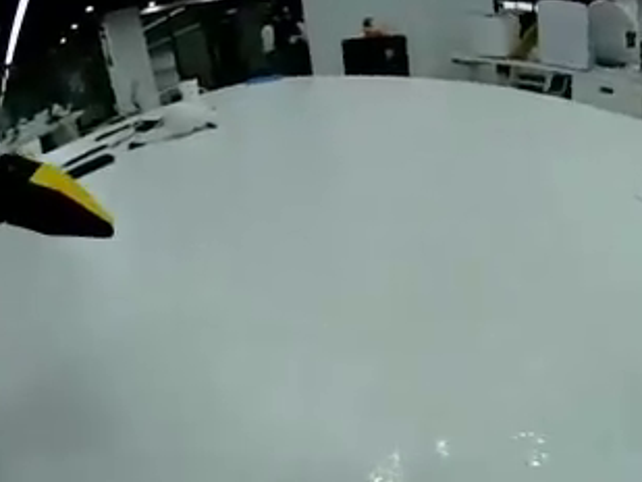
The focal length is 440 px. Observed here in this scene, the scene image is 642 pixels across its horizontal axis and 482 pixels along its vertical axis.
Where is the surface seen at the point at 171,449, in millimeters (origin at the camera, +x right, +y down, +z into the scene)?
(-68, 90, 171)

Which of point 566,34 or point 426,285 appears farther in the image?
point 566,34

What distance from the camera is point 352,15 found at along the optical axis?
2.484 metres

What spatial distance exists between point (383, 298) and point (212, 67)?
210.75 inches

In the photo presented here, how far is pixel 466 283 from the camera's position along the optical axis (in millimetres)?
260

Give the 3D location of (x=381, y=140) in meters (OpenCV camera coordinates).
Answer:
(0.080, -0.140, 0.586)

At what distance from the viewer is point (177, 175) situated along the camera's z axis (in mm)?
569

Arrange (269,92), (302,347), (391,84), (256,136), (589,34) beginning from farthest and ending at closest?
(589,34), (269,92), (391,84), (256,136), (302,347)

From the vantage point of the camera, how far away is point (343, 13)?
2.509m

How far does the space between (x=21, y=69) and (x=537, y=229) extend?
18.309ft

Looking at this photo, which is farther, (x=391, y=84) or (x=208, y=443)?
(x=391, y=84)

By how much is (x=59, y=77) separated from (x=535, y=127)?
534.4cm

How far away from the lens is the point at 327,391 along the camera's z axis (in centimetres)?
19.3

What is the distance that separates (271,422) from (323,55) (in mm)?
2900

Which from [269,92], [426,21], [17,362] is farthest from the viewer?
[426,21]

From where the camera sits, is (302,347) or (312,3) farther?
(312,3)

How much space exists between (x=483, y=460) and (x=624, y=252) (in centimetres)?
23.1

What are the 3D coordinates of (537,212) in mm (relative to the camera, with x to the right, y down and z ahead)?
(182, -32, 345)

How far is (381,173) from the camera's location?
45.9cm

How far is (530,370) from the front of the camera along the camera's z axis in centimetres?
18.9

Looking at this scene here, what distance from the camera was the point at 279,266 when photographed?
0.304 meters

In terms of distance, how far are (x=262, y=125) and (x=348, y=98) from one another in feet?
0.901

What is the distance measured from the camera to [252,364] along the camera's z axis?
0.216 m
